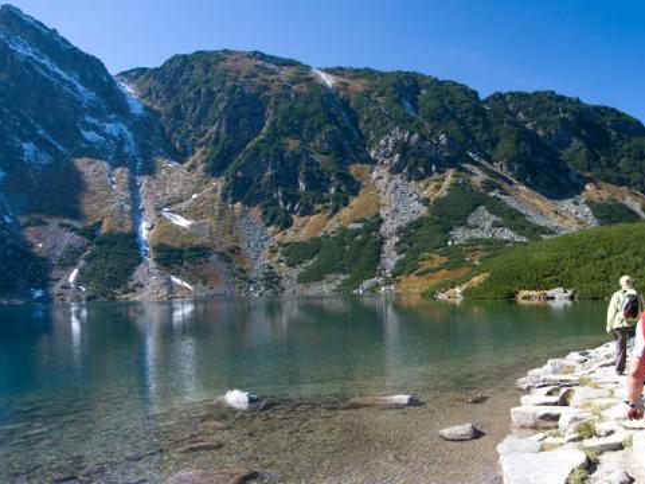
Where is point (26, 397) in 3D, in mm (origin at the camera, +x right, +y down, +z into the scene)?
(-15092, 7973, 33188)

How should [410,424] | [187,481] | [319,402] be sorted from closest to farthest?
1. [187,481]
2. [410,424]
3. [319,402]

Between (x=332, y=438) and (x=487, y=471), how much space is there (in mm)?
6129

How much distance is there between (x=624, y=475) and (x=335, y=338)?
146 feet

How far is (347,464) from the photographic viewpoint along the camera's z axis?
1706 centimetres

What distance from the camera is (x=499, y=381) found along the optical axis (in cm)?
2881

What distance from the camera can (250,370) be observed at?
37.9 m

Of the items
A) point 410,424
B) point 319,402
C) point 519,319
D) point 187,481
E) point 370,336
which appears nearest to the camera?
point 187,481

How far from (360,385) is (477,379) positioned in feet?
18.9

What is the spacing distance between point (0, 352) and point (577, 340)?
48097 mm

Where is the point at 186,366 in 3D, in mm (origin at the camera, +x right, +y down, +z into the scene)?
(-8755, 8077, 40933)

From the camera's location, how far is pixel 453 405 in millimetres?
23756

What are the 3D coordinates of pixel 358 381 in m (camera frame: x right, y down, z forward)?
(1.85, 7.09, 31.25)

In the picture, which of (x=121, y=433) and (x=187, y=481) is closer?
(x=187, y=481)

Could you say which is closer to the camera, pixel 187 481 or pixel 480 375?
pixel 187 481

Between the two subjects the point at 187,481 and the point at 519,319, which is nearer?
the point at 187,481

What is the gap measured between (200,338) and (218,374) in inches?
972

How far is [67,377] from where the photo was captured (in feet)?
130

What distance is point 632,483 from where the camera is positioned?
35.1ft

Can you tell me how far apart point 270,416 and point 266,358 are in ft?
63.0

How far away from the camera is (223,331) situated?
67907mm

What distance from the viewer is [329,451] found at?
1860 centimetres

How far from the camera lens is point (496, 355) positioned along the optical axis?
38262 millimetres
